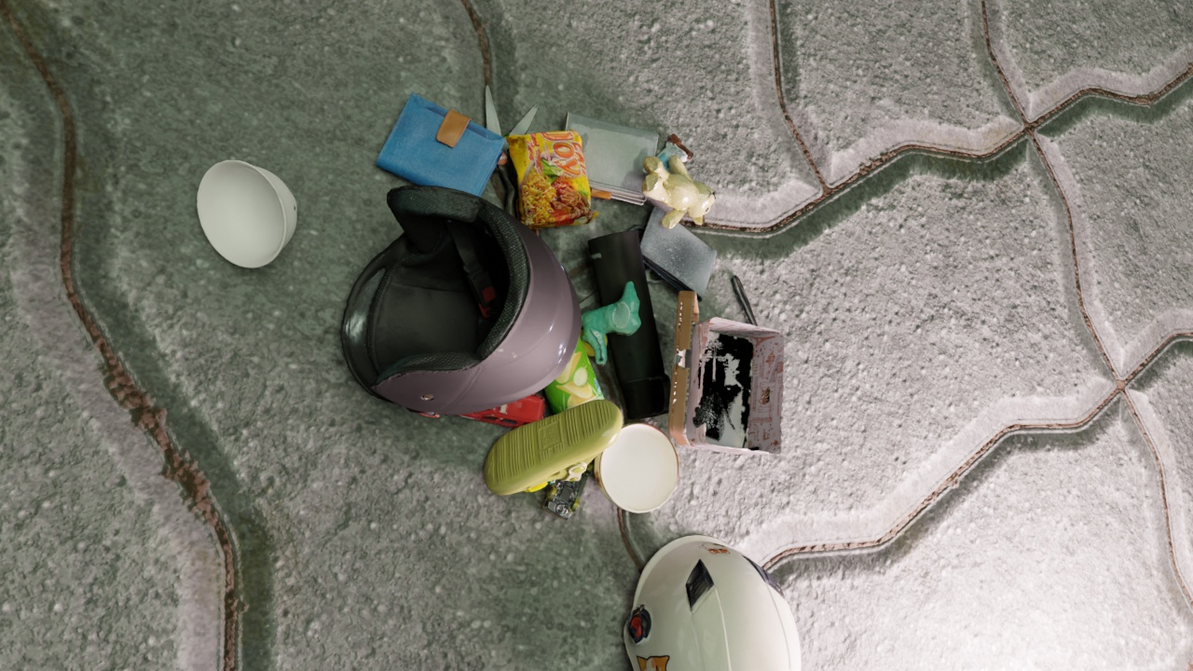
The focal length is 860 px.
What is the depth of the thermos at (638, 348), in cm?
111.7
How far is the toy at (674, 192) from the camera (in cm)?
116.5
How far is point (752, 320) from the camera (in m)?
1.236
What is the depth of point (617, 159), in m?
1.147
